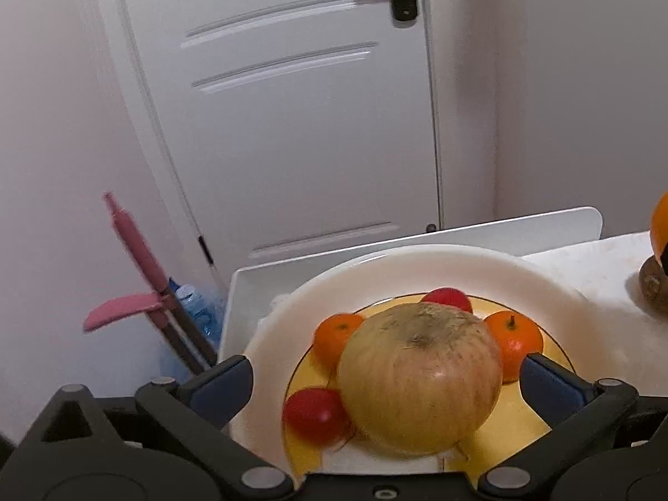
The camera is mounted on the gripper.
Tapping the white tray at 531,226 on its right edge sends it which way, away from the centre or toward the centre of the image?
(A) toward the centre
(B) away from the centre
A
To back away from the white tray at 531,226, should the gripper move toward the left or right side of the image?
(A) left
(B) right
A
